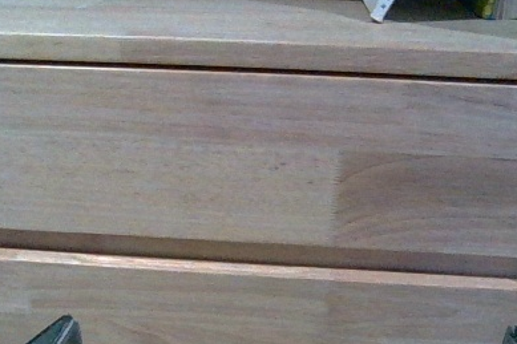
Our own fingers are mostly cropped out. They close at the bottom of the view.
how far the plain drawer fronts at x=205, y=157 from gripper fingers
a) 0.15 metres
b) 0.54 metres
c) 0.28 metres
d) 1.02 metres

c)

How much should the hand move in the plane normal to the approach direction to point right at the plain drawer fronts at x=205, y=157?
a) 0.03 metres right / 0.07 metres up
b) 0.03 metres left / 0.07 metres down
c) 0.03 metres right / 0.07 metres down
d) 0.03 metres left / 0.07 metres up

b)

